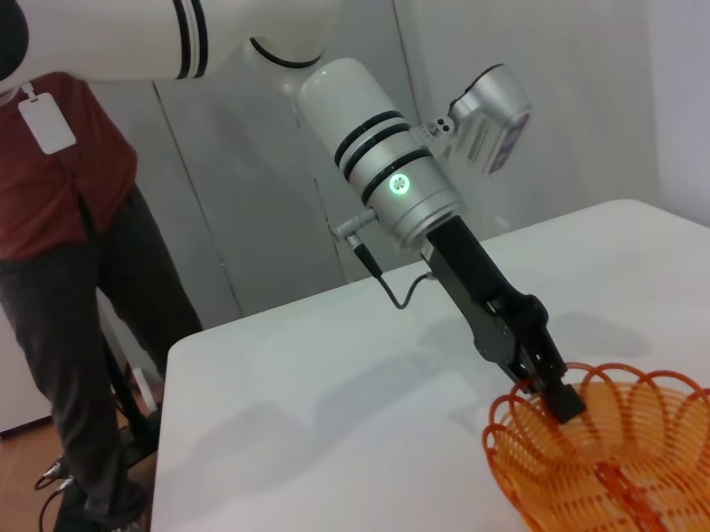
> Depth of pixel 560,466 from the viewer?
About 0.43 meters.
> How far off is pixel 507,213 from whoever took this picture?
1.64 meters.
> From where this photo was taken, how far away is pixel 182,161?
Close to 2.03 meters.
> is pixel 11,470 closer than 1 meter to the camera
Return a boolean.
False
> Depth estimate for pixel 17,446, please.
Looks like 2.24 meters.
> Is the camera more than 0.8 meters away from pixel 324,89? Return a boolean.
False
> What depth does the camera see pixel 300,367 at?
It's roughly 0.67 meters from the lens.
> how far pixel 560,466 from pixel 324,89
Roughly 0.30 meters in a straight line.
